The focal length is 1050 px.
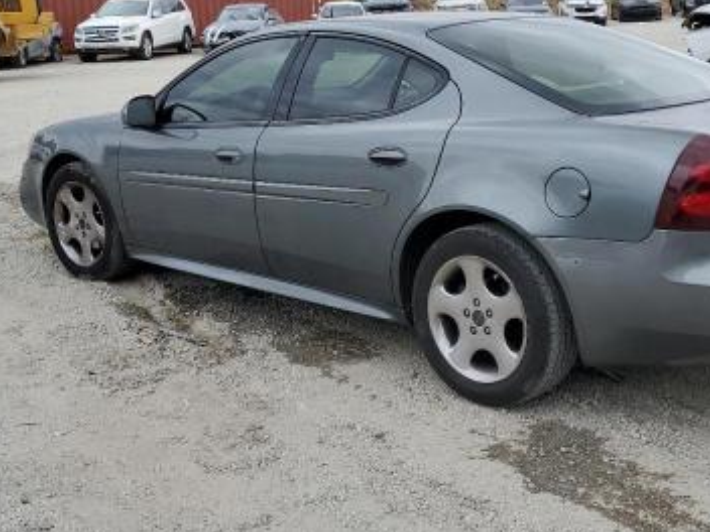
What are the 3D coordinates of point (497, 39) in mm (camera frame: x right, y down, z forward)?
(584, -932, 4253)

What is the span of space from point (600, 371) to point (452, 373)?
0.64 metres

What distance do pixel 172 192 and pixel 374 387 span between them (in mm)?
1497

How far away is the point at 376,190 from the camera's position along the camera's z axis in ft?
13.4

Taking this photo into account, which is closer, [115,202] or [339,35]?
[339,35]

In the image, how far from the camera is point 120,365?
4595mm

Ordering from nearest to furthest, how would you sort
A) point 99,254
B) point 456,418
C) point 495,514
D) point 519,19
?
point 495,514 → point 456,418 → point 519,19 → point 99,254

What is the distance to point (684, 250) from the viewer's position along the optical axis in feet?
10.8

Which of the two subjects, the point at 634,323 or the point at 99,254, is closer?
the point at 634,323

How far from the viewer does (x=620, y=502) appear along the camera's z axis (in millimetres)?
3228

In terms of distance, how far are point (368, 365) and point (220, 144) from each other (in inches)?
48.1

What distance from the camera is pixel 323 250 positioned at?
14.2 ft

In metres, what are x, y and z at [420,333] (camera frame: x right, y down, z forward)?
(0.26, 0.26, 4.07)

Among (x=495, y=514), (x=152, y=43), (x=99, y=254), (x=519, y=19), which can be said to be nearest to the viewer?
(x=495, y=514)

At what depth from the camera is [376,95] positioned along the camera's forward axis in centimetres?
426

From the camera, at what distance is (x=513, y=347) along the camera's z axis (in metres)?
3.80

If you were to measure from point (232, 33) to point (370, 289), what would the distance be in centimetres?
2417

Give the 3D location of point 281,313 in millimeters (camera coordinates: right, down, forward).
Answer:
(-359, 231, 5178)

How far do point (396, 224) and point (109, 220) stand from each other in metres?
2.09

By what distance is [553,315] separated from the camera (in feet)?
11.8

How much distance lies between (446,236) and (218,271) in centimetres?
149

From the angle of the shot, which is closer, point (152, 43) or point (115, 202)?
point (115, 202)

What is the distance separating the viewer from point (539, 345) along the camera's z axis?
3642 mm
